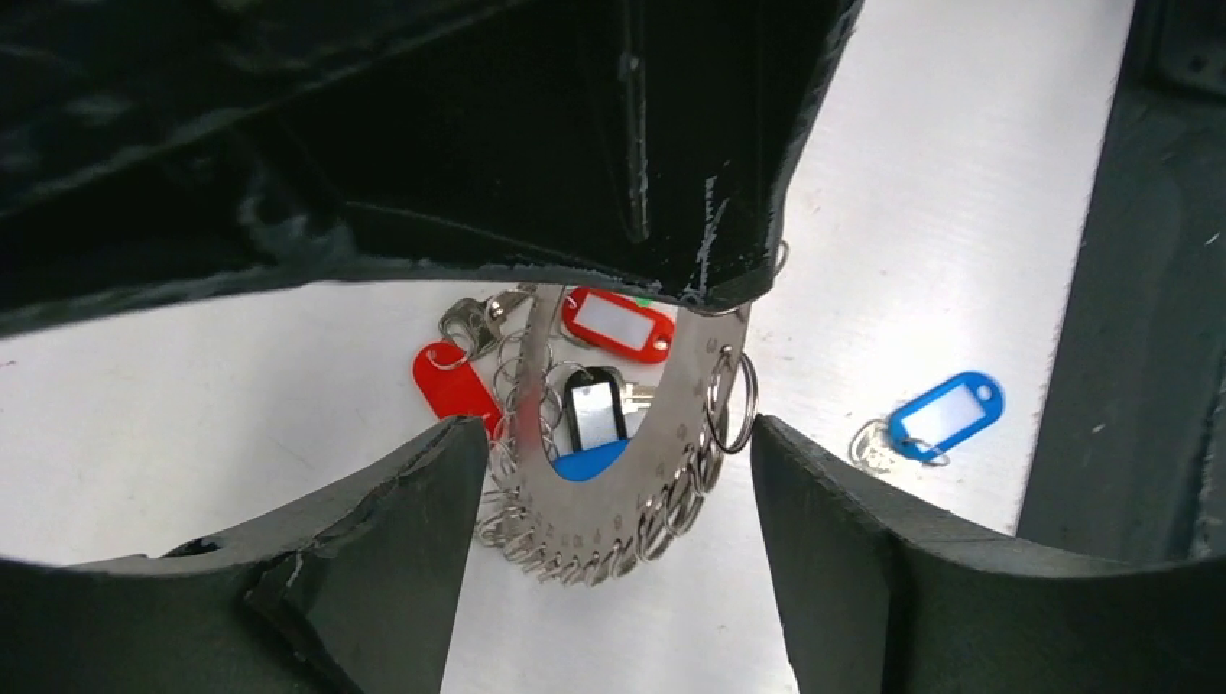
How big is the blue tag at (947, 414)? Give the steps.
Actual size ≈ 4.8 cm
Endpoints: (896, 447), (996, 384)
Size in the image = √((996 - 896)² + (447 - 384)²) = 118 px
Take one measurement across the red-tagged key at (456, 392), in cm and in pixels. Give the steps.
Actual size ≈ 2.3 cm
Endpoints: (433, 408), (479, 378)
Size in the image = √((479 - 433)² + (408 - 378)²) = 55 px
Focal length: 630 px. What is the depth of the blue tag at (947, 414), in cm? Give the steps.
Distance = focal length × actual size / size in the image = 630 × 4.8 / 118 = 25.6 cm
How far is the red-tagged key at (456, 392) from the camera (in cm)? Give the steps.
Distance = focal length × actual size / size in the image = 630 × 2.3 / 55 = 26.3 cm
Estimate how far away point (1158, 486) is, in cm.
23.2
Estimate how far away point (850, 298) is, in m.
0.26
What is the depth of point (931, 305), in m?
0.26
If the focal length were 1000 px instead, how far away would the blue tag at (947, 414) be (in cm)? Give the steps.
Distance = focal length × actual size / size in the image = 1000 × 4.8 / 118 = 40.7 cm
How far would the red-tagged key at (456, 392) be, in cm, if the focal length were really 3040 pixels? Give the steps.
Distance = focal length × actual size / size in the image = 3040 × 2.3 / 55 = 127.1 cm
